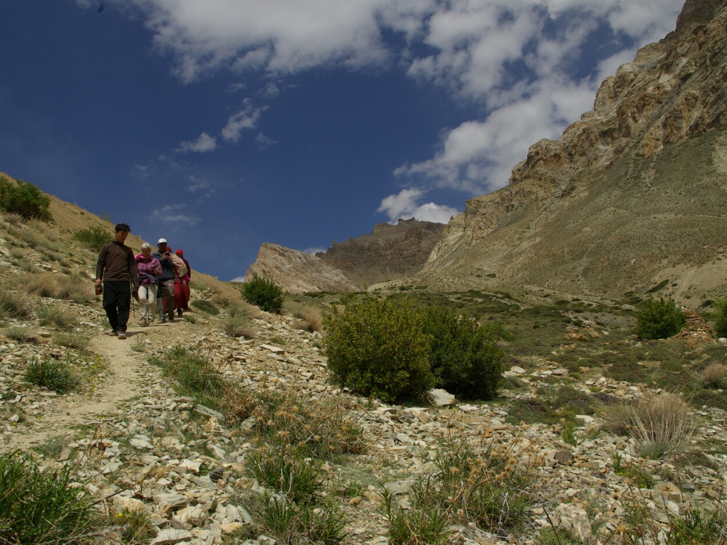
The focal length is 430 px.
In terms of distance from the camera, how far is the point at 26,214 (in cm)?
1653

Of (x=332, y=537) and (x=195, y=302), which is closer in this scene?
(x=332, y=537)

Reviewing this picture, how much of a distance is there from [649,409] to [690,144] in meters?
87.7

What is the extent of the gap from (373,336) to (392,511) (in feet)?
14.6

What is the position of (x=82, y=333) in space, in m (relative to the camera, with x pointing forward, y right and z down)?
(7.33, -4.95, 1.08)

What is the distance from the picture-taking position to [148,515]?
2783mm

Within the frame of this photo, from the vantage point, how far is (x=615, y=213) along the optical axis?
71691 mm

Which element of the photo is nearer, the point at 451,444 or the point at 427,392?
the point at 451,444

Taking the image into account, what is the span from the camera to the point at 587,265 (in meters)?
65.2

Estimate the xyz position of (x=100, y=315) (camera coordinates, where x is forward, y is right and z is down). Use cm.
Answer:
(885, -556, 91)

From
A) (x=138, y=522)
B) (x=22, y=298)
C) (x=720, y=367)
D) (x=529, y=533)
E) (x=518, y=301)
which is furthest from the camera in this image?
(x=518, y=301)

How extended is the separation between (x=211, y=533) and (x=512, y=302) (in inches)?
1706

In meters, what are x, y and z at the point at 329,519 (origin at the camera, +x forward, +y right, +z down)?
(3.13, -0.25, 1.82)

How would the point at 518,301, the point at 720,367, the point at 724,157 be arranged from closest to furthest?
1. the point at 720,367
2. the point at 518,301
3. the point at 724,157

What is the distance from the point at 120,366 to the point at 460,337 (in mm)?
6998

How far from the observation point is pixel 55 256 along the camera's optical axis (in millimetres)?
11963

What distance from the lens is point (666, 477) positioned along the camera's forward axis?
508 cm

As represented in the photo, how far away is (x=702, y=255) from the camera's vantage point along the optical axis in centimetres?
4777

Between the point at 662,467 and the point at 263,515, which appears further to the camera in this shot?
the point at 662,467

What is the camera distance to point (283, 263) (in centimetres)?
5405

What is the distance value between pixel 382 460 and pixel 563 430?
3.86 metres

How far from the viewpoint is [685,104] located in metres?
78.5

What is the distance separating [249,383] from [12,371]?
2.89 metres
